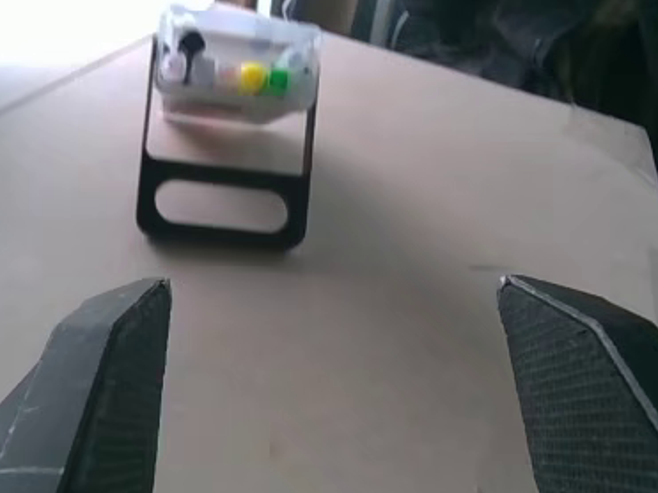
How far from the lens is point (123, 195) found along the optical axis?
12.82 inches

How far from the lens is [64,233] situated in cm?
28.9

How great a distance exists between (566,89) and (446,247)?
56.5 centimetres

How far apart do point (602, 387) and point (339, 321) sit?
0.211 meters

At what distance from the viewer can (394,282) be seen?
0.320m

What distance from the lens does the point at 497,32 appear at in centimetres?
93.0

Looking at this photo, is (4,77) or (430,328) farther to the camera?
(4,77)

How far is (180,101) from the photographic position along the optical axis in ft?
1.014

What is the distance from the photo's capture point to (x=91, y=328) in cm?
7.6

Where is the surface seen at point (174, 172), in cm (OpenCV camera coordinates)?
(-6.9, -3.3, 30.9)

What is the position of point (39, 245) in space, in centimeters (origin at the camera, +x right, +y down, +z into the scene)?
(-11.9, 0.0, 27.8)

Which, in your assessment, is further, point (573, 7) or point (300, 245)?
point (573, 7)

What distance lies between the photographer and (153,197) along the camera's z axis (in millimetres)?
307

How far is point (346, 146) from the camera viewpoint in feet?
1.396

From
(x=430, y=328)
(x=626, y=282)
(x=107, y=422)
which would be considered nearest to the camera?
(x=107, y=422)

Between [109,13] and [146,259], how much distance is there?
1.042 feet

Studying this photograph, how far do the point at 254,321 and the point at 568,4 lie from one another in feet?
2.491

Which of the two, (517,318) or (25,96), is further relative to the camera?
(25,96)

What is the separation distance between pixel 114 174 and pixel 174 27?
8.0 centimetres

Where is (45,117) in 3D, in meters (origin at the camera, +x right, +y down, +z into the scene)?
(-0.155, -0.071, 0.373)

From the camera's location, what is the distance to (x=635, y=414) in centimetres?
6.9

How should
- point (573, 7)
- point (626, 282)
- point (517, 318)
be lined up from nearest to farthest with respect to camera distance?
point (517, 318) → point (626, 282) → point (573, 7)
